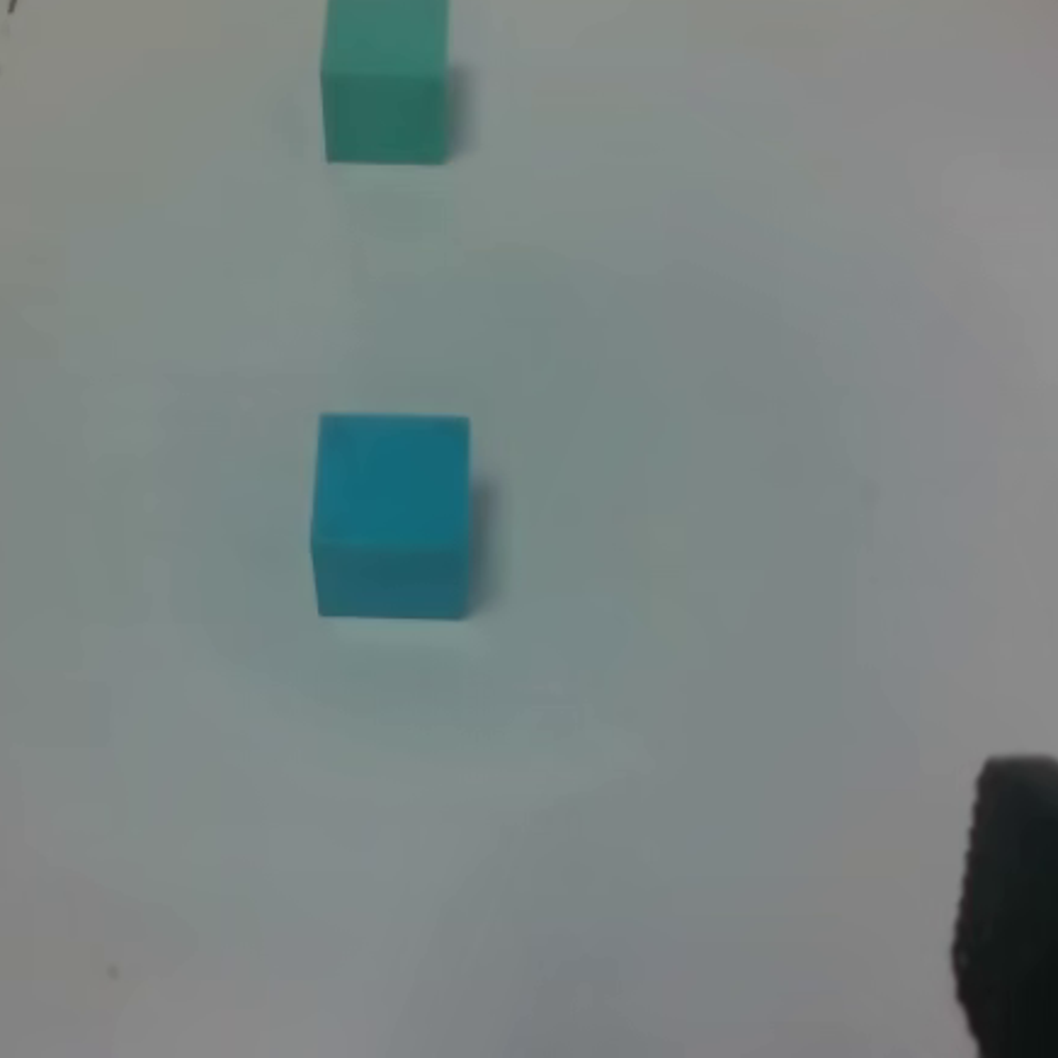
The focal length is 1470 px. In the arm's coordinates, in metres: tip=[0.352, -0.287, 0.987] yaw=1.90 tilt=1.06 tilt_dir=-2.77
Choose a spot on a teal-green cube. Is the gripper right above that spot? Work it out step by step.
Teal-green cube: pixel (389, 71)
Where the gripper would land: below the picture
Gap right in the picture ~ -0.002 m
Gap up in the picture ~ 0.345 m
Picture right, in the arm's axes = (cos(yaw), sin(yaw)) = (cos(1.90), sin(1.90)) = (-0.323, 0.946)
Picture up, in the arm's axes = (-sin(yaw), cos(yaw)) = (-0.946, -0.323)
Move = gap right * picture right + gap up * picture up = -0.002 * (-0.323, 0.946) + 0.345 * (-0.946, -0.323) = (-0.326, -0.113) m
Goal = tip + move = (0.352, -0.287) + (-0.326, -0.113) = (0.026, -0.400) m
Distance to move = sqrt((-0.326)**2 + (-0.113)**2) = 0.345 m
Lined up (within 0.02 m)? 0.345 >= 0.02, so no
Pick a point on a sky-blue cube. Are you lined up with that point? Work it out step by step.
Sky-blue cube: pixel (394, 515)
Where the gripper would land: below the picture
Gap right in the picture ~ -0.004 m
Gap up in the picture ~ 0.174 m
Picture right, in the arm's axes = (cos(yaw), sin(yaw)) = (cos(1.90), sin(1.90)) = (-0.323, 0.946)
Picture up, in the arm's axes = (-sin(yaw), cos(yaw)) = (-0.946, -0.323)
Move = gap right * picture right + gap up * picture up = -0.004 * (-0.323, 0.946) + 0.174 * (-0.946, -0.323) = (-0.163, -0.060) m
Goal = tip + move = (0.352, -0.287) + (-0.163, -0.060) = (0.189, -0.347) m
Distance to move = sqrt((-0.163)**2 + (-0.060)**2) = 0.174 m
Lined up (within 0.02 m)? 0.174 >= 0.02, so no
